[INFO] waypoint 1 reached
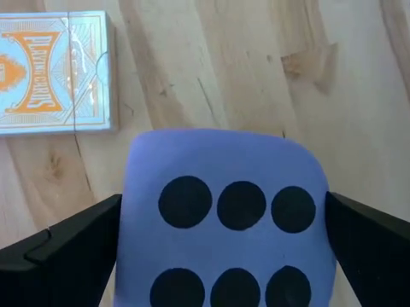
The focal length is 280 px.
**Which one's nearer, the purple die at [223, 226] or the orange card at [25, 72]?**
purple die

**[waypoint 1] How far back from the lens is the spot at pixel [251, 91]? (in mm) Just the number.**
167

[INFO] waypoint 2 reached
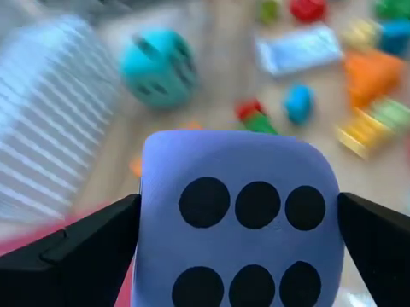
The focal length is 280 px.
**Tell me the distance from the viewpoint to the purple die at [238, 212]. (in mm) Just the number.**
101

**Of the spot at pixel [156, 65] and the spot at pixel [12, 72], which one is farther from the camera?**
spot at pixel [12, 72]

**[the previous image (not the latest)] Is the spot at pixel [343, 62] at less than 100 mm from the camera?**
no

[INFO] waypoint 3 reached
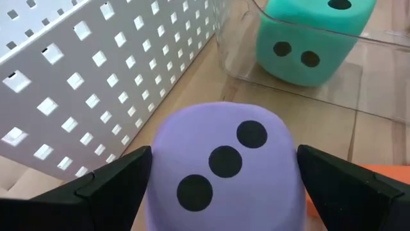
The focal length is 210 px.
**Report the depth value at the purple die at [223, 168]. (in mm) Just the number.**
99

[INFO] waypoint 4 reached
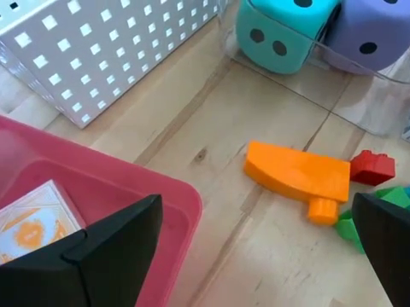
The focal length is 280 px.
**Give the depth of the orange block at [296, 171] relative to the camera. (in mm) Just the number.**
239

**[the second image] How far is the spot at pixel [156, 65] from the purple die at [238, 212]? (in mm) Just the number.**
304

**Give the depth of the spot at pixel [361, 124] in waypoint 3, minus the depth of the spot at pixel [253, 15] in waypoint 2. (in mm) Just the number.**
-295

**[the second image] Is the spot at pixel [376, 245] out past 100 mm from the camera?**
no

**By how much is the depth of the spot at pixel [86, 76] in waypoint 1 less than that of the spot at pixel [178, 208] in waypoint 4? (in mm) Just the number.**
111

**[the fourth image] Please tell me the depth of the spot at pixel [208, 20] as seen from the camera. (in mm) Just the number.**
344

